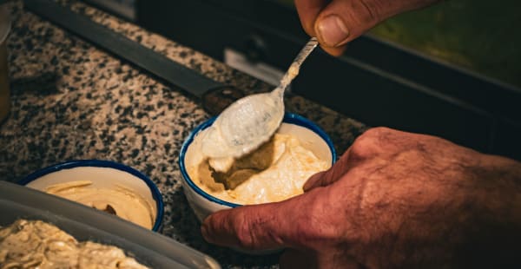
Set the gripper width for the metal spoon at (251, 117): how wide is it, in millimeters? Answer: 34 millimeters
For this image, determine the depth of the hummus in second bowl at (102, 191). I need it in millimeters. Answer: 535 millimeters
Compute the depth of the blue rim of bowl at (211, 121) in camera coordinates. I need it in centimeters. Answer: 55.2 centimeters
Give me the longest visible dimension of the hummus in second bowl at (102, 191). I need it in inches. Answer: 3.3 inches
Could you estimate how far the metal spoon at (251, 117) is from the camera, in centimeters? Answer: 53.1 centimeters
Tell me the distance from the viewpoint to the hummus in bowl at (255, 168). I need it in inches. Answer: 21.5 inches
